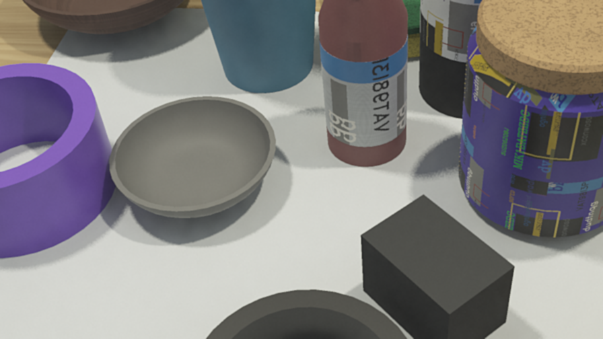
Input: Guess how far the bowl at (193, 156) is from the lens.
A) 0.223 meters
B) 0.457 meters
C) 0.108 meters
Output: B
Input: I'm trying to figure out if the block at (435, 274) or the surface at (220, 202) is closer to the camera. Which?
A) the surface at (220, 202)
B) the block at (435, 274)
Output: B
Input: the depth at the surface at (491, 214)?
A) 0.038 meters
B) 0.183 meters
C) 0.402 meters
D) 0.083 meters
Output: C
Input: Estimate depth: the surface at (164, 190).
A) 0.740 meters
B) 0.441 meters
Output: B
Input: I want to know how far the surface at (564, 47) is from the camera.
A) 0.207 meters
B) 0.127 meters
C) 0.339 meters
Output: C
